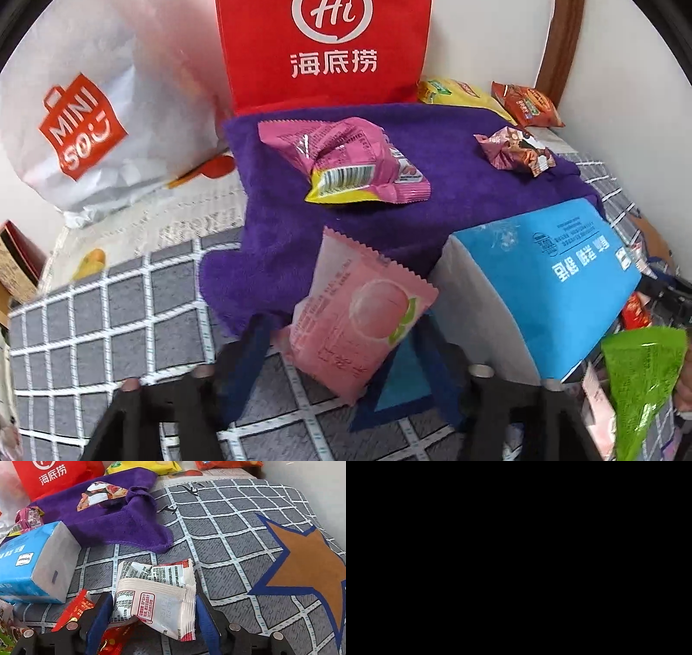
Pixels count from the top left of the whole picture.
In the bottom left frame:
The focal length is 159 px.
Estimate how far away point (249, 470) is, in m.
0.358
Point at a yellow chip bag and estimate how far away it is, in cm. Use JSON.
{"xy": [144, 463], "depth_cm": 33.3}
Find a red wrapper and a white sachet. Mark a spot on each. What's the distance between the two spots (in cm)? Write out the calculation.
Red wrapper: pixel (109, 639), depth ≈ 10.4 cm
White sachet: pixel (158, 598), depth ≈ 10.4 cm
Offset in the image plane ≈ 5.0 cm
Depth offset = 10.4 − 10.4 = 0.0 cm
Straight-line distance = √(offset in the image plane² + depth offset²) = √(5.0² + 0.0²) = 5.0 cm
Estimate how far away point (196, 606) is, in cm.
10.3
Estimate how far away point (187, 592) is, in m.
0.110
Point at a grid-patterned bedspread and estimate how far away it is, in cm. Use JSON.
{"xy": [215, 524], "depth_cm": 18.2}
